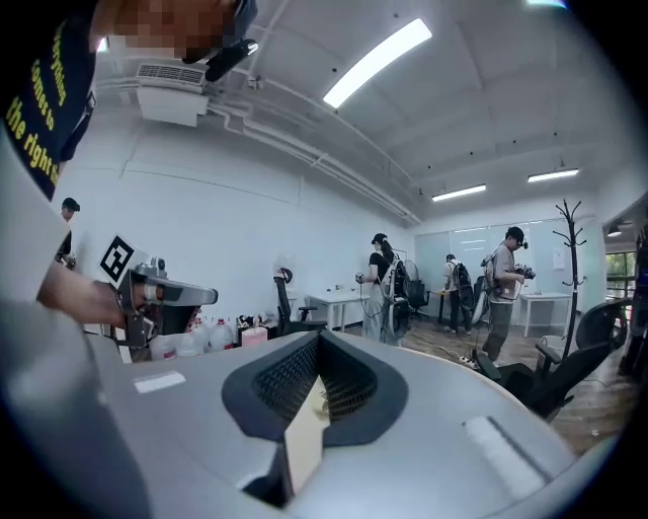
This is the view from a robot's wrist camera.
Where along the depth axis is the surface at (293, 306), counting from the camera?
Options: 1.04m | 1.97m
=> 1.97m
Where along the depth axis is the surface at (261, 295), counting from the camera?
Options: 1.88m | 0.92m | 3.84m
=> 1.88m
Where along the depth axis is the surface at (457, 232), counting from the camera?
Options: 3.31m | 2.04m | 1.26m
=> 3.31m
